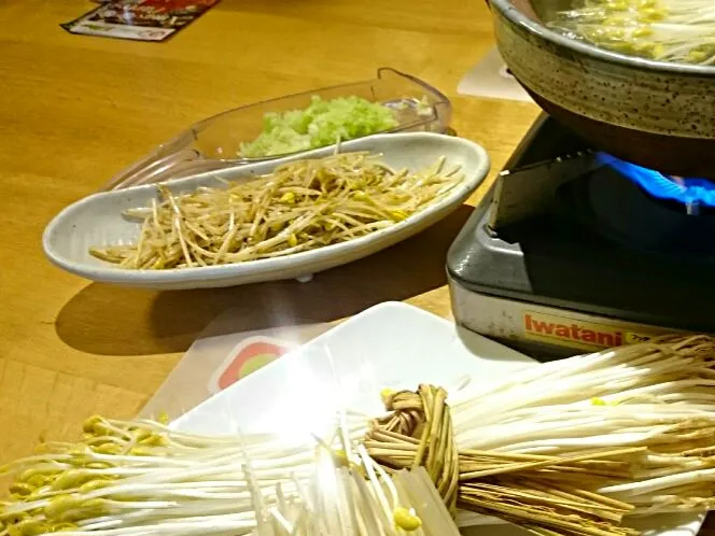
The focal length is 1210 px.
longest side of the white ceramic oval plate at (120, 229): 22.8 centimetres
the glass dish end-to-end length: 20.8 centimetres
the pile of bean sprouts at (281, 213) long side: 19.2 centimetres
the pile of bean sprouts at (281, 213) range from camera: 61.0 centimetres
depth reading for the glass dish: 72.6 centimetres
